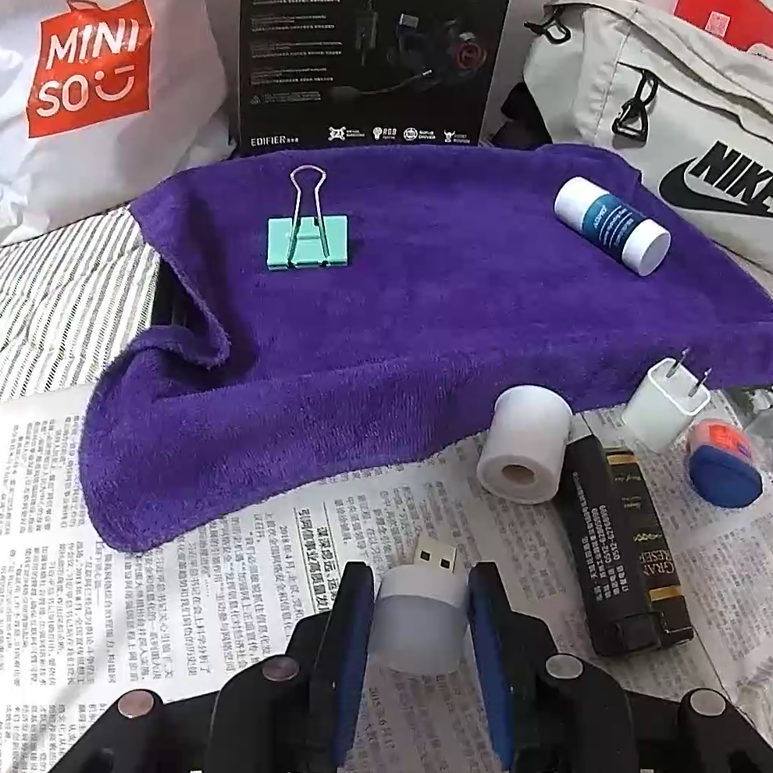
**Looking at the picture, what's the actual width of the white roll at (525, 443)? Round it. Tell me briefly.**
The white roll at (525, 443): about 1in.

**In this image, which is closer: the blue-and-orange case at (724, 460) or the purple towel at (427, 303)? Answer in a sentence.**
I'd say the blue-and-orange case.

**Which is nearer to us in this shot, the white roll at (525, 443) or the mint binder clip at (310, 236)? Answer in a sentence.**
That would be the white roll.

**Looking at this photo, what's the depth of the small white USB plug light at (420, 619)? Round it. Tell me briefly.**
4in, roughly.

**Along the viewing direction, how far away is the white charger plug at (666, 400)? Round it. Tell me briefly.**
7in, roughly.

